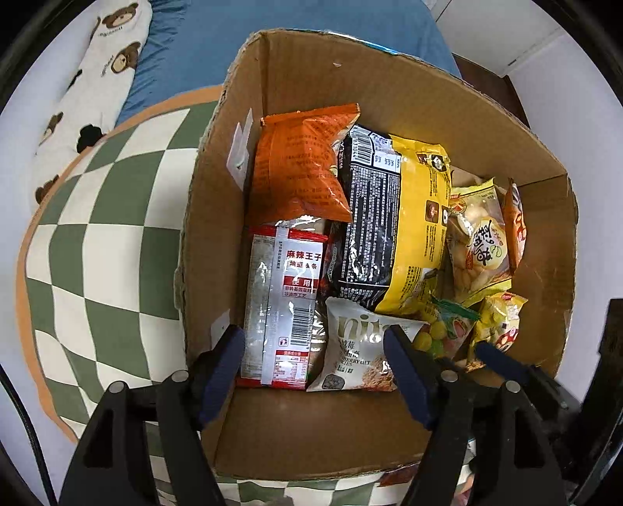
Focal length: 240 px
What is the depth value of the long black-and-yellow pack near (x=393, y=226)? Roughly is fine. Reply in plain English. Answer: The long black-and-yellow pack near (x=393, y=226) sits about 17 cm away.
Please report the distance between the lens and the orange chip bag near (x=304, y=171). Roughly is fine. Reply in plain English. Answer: Roughly 14 cm from the viewpoint.
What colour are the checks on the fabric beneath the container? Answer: The checks are green and white.
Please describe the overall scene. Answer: An open cardboard box containing assorted snack packets rests on a checked fabric surface. Blue fabric and a white cloth printed with bear faces lie behind it. Black gripper parts extend into view from the bottom of the image.
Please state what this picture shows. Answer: The picture shows an open cardboard box holding several packaged snacks, viewed from above with black gripper parts at the lower edge.
